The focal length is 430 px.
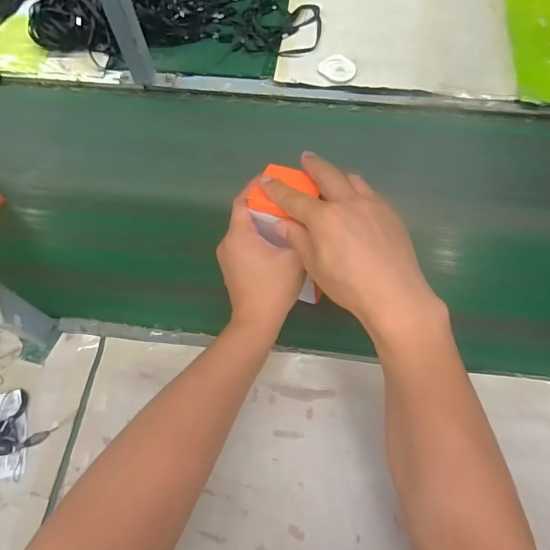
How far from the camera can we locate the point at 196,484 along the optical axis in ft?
1.156

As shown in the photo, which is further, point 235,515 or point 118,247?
point 118,247

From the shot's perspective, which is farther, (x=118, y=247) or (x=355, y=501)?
(x=118, y=247)

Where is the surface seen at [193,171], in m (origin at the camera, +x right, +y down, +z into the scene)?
(-0.136, -0.173, 0.714)

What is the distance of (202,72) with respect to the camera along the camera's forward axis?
27.94 inches

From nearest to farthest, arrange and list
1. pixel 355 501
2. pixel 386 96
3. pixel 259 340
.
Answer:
1. pixel 259 340
2. pixel 355 501
3. pixel 386 96

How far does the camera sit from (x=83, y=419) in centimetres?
48.7

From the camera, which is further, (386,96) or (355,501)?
(386,96)

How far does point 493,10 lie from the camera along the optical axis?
74.2cm

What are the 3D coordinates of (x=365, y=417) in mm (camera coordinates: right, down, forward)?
(96, 151, 466)

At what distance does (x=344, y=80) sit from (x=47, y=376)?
592 millimetres

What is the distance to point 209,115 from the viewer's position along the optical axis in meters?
0.702

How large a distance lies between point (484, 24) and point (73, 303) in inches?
32.37

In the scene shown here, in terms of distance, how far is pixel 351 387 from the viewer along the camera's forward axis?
0.480 m

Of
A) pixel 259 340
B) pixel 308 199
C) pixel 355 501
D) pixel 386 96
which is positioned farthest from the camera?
pixel 386 96

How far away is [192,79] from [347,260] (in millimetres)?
525

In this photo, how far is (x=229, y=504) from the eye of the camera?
0.444 meters

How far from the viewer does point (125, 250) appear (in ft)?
2.328

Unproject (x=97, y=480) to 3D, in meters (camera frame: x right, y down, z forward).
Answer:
(-0.126, 0.145, 0.308)

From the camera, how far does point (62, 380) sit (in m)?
0.502

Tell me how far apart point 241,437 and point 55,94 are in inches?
25.32

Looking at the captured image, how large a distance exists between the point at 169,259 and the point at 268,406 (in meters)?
0.347

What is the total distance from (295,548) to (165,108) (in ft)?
2.081
